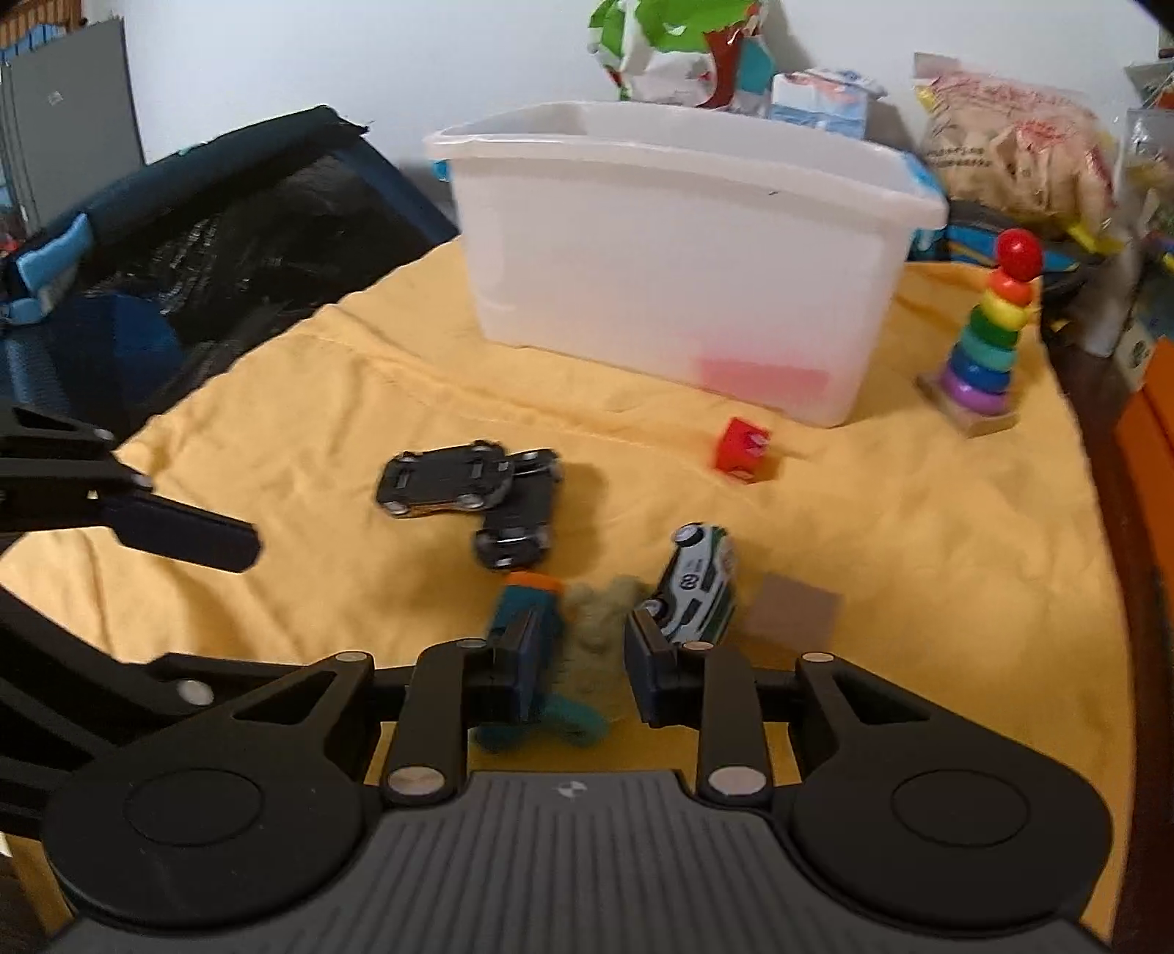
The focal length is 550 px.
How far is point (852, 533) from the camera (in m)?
0.226
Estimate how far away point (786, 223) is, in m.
0.212
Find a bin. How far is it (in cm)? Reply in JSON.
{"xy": [683, 243], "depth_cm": 24.3}
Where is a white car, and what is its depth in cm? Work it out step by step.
Pixel: (698, 580)
Edges: (666, 570), (734, 605)
Size in the image = sqrt((734 - 666)^2 + (605 - 570)^2) = 76 px
Real size: about 2.8 cm
Distance = focal length * real size / size in the image = 550 * 2.8 / 76 = 20.3 cm
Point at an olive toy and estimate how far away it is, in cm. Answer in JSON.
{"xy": [599, 635], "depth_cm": 17.7}
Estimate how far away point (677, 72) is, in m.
0.455
